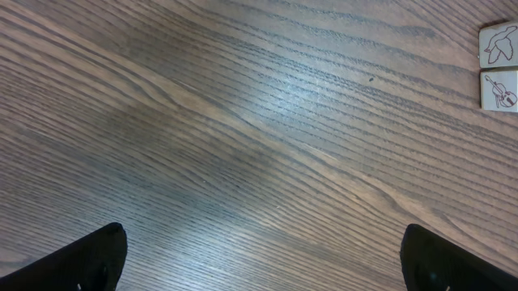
**Question:** To line the hand up with the block @ (498, 81), how far left or right, and how far up or down?
**Answer:** Right by 18 cm, then up by 3 cm.

**Question:** Distance the end effector must still advance to draw even with the block @ (498, 81)?
**Answer:** 12 cm.

